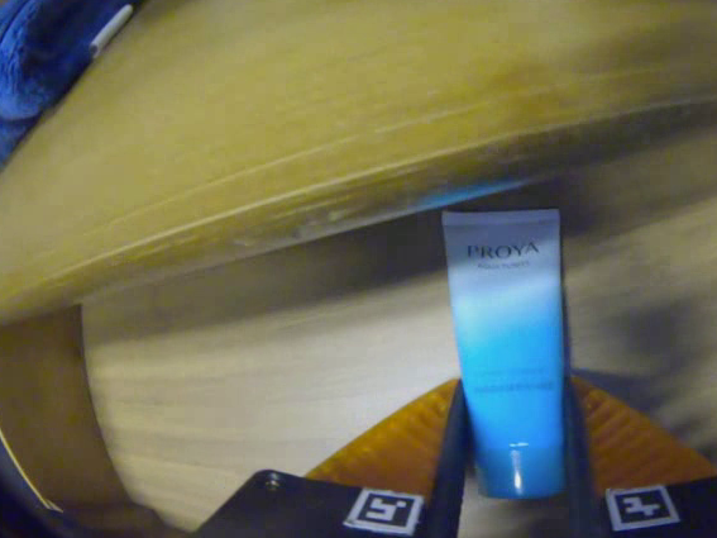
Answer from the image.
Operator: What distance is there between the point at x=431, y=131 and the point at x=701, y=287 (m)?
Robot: 0.144 m.
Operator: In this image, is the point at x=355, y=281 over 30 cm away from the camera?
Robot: No.
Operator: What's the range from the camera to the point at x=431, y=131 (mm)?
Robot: 63 mm.
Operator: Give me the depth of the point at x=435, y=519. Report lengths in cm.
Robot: 6.7 cm.
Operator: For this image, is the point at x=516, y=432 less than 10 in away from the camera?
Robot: Yes.
